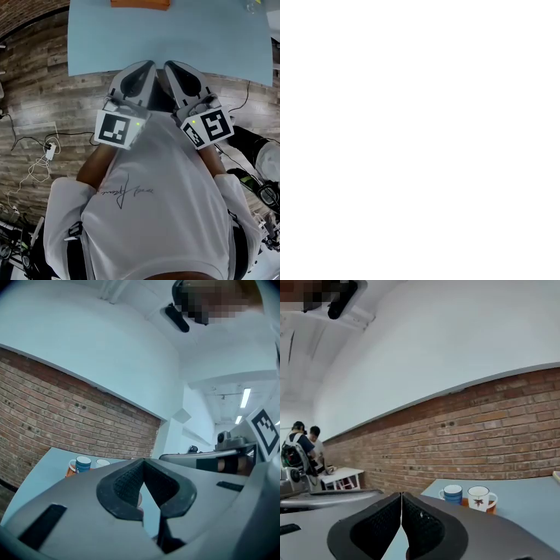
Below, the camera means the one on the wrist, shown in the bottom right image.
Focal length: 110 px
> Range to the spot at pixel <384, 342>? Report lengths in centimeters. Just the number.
108.8
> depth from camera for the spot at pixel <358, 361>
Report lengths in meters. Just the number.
1.359
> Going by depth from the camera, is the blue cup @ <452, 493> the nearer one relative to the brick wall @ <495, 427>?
yes
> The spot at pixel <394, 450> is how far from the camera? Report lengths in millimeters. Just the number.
1158
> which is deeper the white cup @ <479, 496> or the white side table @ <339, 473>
white side table
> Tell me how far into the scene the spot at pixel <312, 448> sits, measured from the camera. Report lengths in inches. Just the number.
41.2
